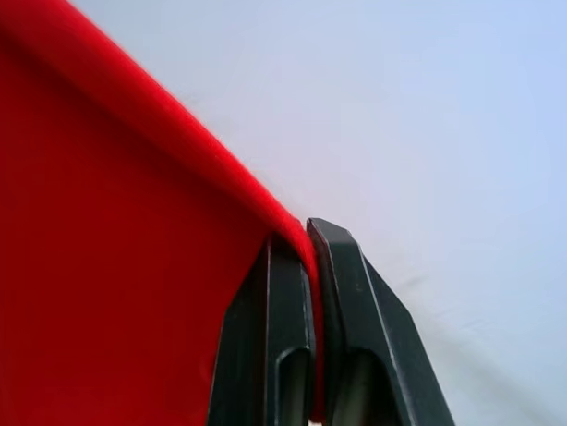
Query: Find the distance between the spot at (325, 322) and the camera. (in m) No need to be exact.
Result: roughly 0.06 m
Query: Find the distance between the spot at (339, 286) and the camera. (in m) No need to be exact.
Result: roughly 0.07 m
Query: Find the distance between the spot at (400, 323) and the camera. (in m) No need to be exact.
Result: roughly 0.06 m
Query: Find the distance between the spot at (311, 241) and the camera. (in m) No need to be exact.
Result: roughly 0.08 m
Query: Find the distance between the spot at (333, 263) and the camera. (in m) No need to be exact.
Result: roughly 0.07 m
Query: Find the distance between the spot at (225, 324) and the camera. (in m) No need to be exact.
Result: roughly 0.06 m
